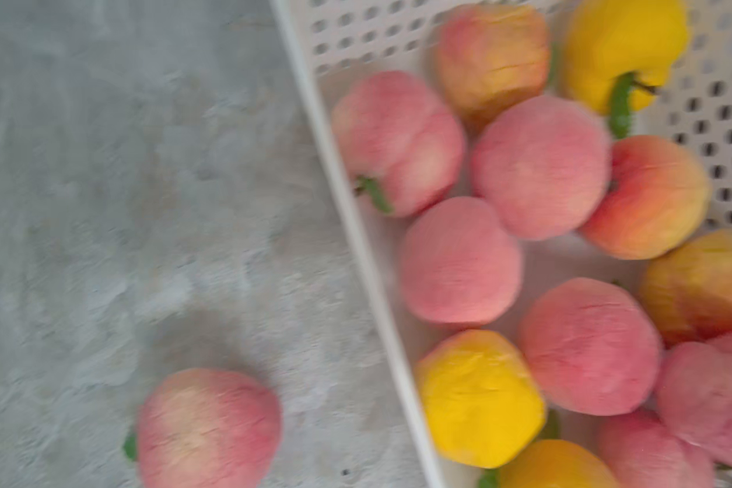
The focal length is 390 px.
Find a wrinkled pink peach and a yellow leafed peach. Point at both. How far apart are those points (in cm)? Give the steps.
Wrinkled pink peach: pixel (209, 417), depth ≈ 17.9 cm
Yellow leafed peach: pixel (493, 48), depth ≈ 21.7 cm
Gap across the image ≈ 22.9 cm
Depth gap = 21.7 - 17.9 = 3.8 cm
Straight-line distance = √(gap across the image² + depth gap²) = √(22.9² + 3.8²) = 23.2 cm
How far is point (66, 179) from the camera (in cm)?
23.5
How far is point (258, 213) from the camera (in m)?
0.247
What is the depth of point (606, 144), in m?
0.203
